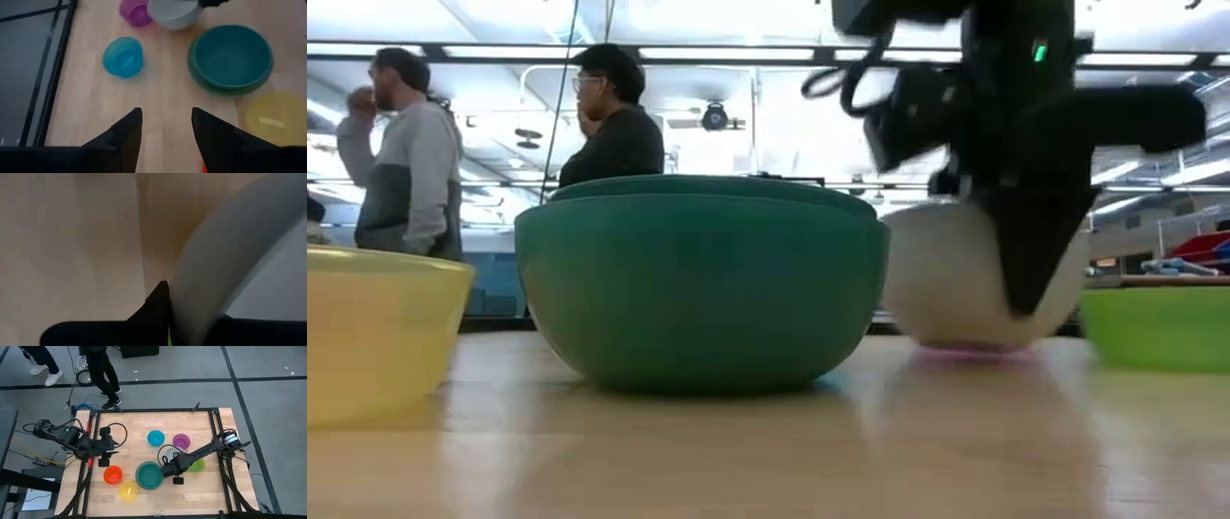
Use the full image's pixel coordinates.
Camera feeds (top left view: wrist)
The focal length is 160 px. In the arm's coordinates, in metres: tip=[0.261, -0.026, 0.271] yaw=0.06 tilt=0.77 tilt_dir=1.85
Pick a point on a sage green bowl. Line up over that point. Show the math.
Sage green bowl: pixel (199, 80)
Going straight down, the gripper lands at: (184, 141)
Offset right in the picture ≈ 0.043 m
Offset up in the picture ≈ 0.120 m
Picture right, in the arm's axes = (cos(yaw), sin(yaw)) = (cos(0.06), sin(0.06)) = (0.998, 0.060)
Picture up, in the arm's axes = (-sin(yaw), cos(yaw)) = (-0.060, 0.998)
Move = offset right · picture right + offset up · picture up = 0.043 · (0.998, 0.060) + 0.120 · (-0.060, 0.998) = (0.036, 0.122) m
New position = tip + move = (0.261, -0.026) + (0.036, 0.122) = (0.297, 0.096) m
Length of the move = √(0.036² + 0.122²) = 0.127 m
Lined up before the move (within 0.02 m)? 0.127 ≥ 0.02, so no
